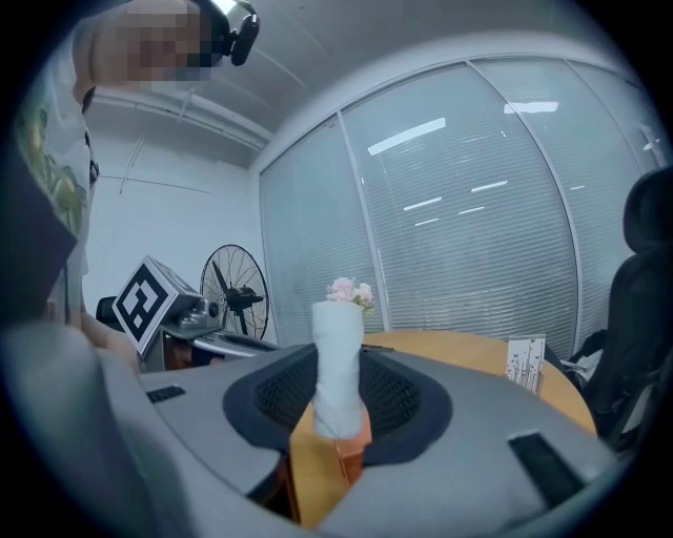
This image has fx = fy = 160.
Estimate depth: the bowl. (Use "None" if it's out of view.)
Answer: None
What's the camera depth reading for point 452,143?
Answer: 61.5 cm
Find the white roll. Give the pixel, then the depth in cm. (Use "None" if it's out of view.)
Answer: 337,363, 10.1 cm
